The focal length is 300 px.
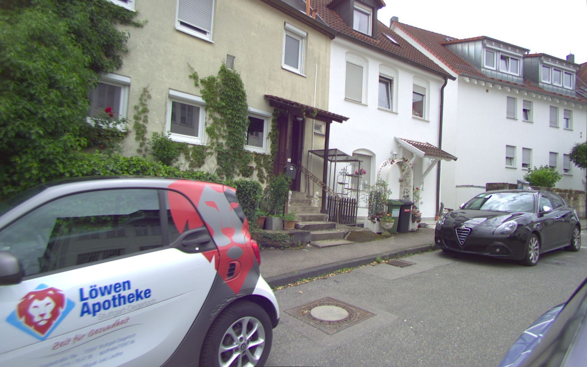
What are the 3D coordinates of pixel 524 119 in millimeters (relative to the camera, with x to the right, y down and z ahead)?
(13594, -3352, 17559)

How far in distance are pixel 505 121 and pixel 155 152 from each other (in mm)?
18634

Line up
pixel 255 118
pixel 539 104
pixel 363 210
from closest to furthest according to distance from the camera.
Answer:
pixel 255 118 < pixel 363 210 < pixel 539 104

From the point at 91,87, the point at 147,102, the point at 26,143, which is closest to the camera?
the point at 26,143

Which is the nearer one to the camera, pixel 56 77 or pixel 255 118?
pixel 56 77

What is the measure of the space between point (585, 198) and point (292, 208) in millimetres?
16329

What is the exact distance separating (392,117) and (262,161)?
5.69 m

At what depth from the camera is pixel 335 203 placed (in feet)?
31.0

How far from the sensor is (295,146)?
917 centimetres

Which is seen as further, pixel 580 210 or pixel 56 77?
pixel 580 210

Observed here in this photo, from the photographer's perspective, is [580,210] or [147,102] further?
[580,210]

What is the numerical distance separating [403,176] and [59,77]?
8.29m

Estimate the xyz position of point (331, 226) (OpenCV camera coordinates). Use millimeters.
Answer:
(1044, 1113, 7552)

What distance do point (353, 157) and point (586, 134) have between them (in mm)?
19945

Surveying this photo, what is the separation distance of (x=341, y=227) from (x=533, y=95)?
1765 centimetres

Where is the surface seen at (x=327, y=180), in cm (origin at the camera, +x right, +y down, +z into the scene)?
(103, 2, 820)

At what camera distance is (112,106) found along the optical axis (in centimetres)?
525

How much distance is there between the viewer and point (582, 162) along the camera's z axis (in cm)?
1753

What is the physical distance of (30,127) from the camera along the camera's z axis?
3.82m

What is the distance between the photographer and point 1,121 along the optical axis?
12.0 feet

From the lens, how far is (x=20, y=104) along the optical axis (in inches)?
147

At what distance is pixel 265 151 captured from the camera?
818cm

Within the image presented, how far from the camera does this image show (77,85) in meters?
4.25
